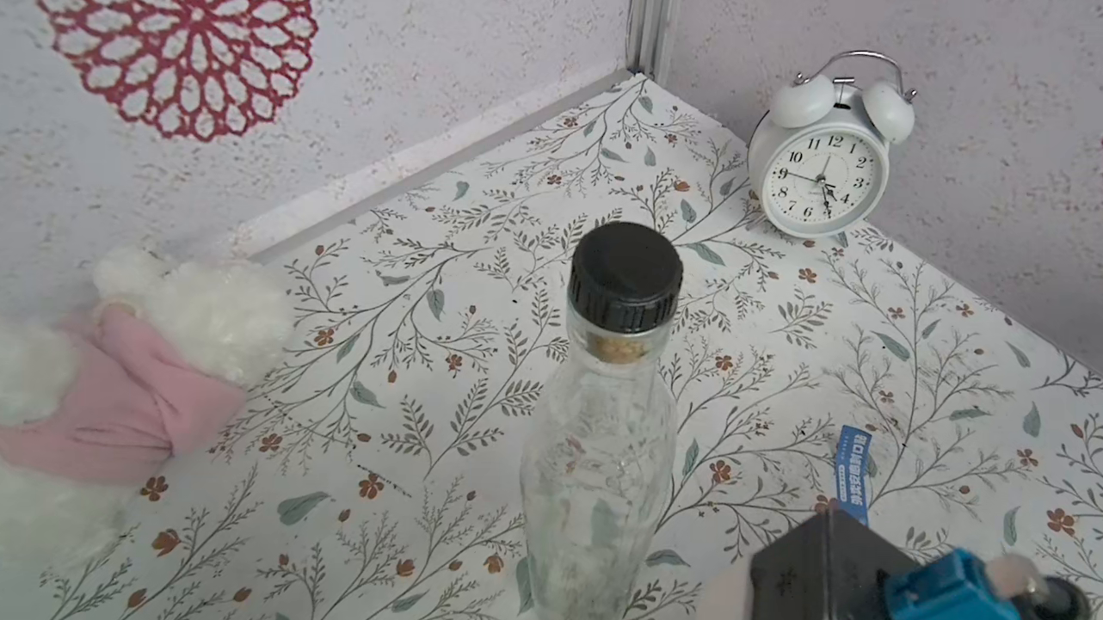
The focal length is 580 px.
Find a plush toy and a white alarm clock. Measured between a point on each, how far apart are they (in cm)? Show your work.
Plush toy: pixel (48, 416), depth ≈ 28.1 cm
White alarm clock: pixel (828, 129), depth ≈ 45.4 cm
Difference in the image plane ≈ 49.1 cm
Depth difference = 45.4 - 28.1 = 17.3 cm
Total distance = √(difference in the image plane² + depth difference²) = √(49.1² + 17.3²) = 52.1 cm
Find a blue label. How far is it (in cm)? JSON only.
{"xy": [852, 441], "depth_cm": 41.9}
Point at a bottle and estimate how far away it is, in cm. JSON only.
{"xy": [599, 448], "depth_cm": 18.8}
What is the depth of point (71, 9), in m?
0.35
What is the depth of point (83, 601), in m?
0.34
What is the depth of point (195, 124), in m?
0.44
